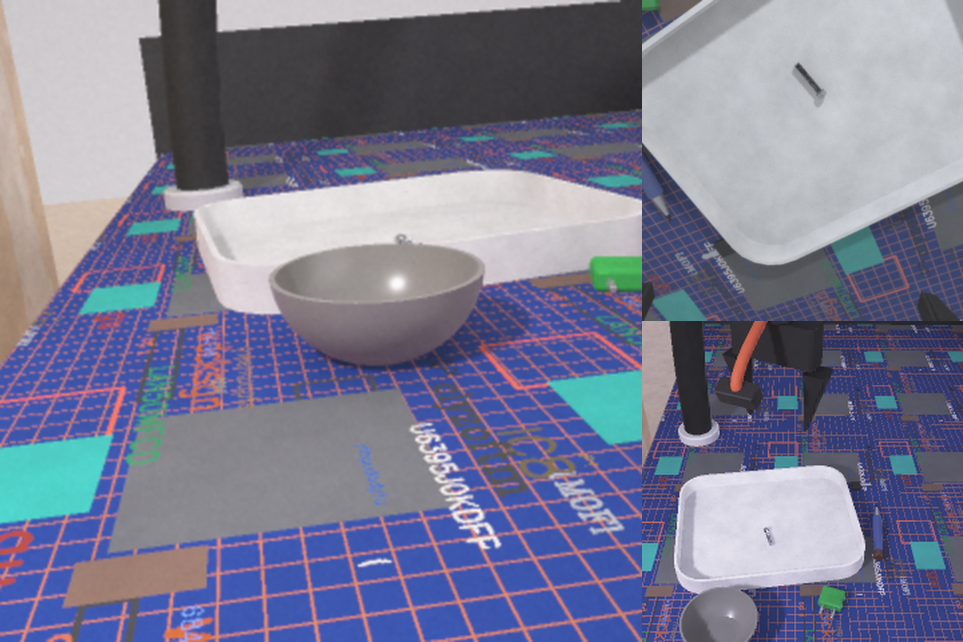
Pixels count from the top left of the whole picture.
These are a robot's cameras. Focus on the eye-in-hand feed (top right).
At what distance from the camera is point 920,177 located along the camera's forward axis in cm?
37.2

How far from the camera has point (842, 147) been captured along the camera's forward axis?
1.164 ft

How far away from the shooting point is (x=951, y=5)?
0.988 feet

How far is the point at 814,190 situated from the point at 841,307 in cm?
18.2

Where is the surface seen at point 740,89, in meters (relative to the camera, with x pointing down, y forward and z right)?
(-0.067, 0.327, -0.059)

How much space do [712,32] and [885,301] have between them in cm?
37.8

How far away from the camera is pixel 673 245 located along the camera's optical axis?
0.407 metres

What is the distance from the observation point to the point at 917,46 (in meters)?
0.315

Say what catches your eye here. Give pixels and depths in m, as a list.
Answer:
- bolt (810,81): 0.319 m
- key (719,249): 0.407 m
- tray (838,150): 0.356 m

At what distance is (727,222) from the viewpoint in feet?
1.243

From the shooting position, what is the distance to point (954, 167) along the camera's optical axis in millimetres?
358

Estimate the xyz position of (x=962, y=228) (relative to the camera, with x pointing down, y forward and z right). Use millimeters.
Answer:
(78, 405, 183)

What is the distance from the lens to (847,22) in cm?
30.5

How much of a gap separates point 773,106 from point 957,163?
0.195m
